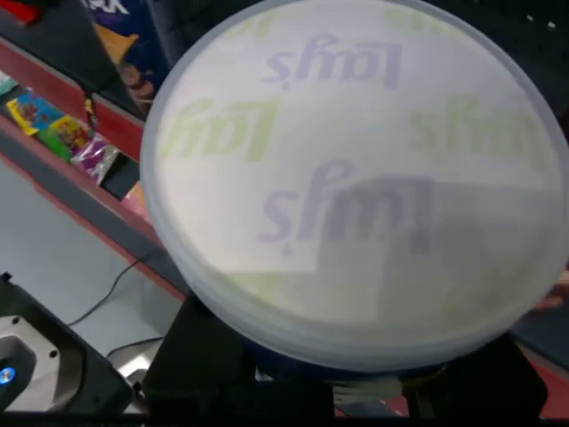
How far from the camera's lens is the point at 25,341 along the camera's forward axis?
1.285 ft

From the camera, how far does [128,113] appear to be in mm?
375

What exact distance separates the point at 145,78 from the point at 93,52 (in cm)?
18.0

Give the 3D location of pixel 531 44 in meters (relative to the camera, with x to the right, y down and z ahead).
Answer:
(0.249, -0.171, 0.389)

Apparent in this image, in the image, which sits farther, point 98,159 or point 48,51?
point 98,159

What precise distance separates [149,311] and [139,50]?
1.090m

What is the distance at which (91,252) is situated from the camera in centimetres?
131.7

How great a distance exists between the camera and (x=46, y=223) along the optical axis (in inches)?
54.10

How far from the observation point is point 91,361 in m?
0.396

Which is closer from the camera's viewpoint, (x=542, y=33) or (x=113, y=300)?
(x=542, y=33)

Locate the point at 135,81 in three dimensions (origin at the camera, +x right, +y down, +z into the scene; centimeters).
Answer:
(-11.7, -10.4, 30.6)

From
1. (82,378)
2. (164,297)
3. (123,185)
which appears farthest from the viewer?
(164,297)

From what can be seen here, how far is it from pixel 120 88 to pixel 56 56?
0.335 feet

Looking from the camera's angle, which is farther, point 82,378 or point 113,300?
point 113,300

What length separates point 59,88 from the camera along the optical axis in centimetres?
42.1

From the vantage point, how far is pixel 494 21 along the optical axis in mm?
401

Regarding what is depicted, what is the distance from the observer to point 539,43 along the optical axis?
0.388 meters

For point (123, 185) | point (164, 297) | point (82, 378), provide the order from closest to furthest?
point (82, 378) → point (123, 185) → point (164, 297)

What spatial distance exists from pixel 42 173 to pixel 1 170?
224mm

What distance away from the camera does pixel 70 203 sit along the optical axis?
133.0cm

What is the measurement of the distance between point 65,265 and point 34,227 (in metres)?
0.201

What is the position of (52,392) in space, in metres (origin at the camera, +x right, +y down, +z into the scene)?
(-0.219, 0.169, 0.368)

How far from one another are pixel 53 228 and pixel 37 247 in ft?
0.267
